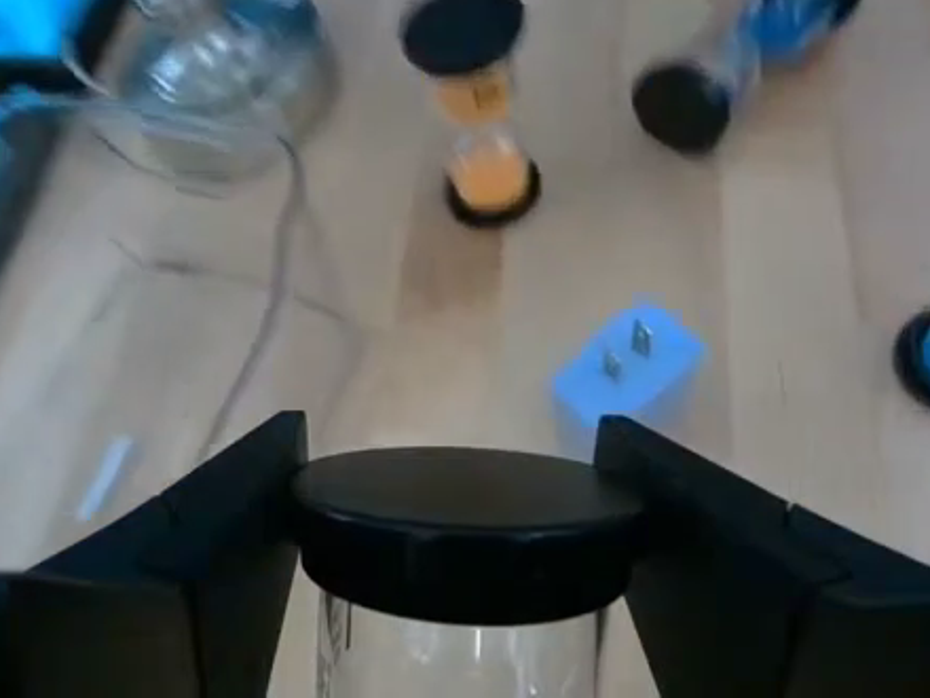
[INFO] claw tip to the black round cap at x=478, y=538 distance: 39 mm
